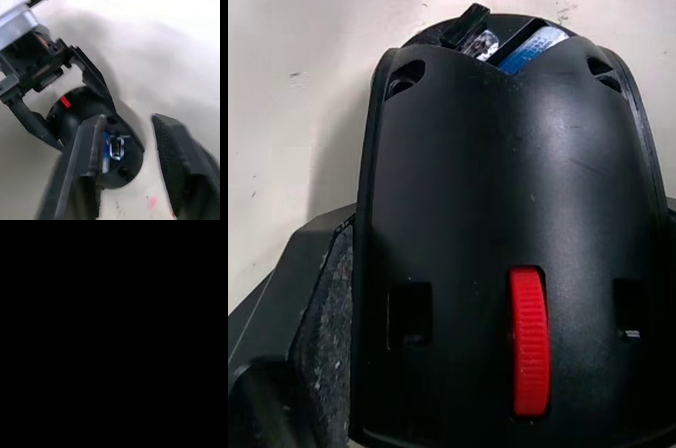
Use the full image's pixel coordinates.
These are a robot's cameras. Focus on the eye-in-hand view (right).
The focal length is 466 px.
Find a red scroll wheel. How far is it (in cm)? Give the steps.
Position in the image: (529, 358)
Endpoints: (528, 267), (533, 415)
Size in the image = √((533 - 528)² + (415 - 267)²) = 148 px
Real size ≈ 2.2 cm
Depth = focal length · real size / size in the image = 466 · 2.2 / 148 = 6.9 cm
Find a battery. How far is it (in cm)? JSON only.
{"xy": [529, 48], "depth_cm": 10.7}
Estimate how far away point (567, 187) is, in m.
0.084
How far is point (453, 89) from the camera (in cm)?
9.3
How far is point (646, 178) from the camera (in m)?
0.091
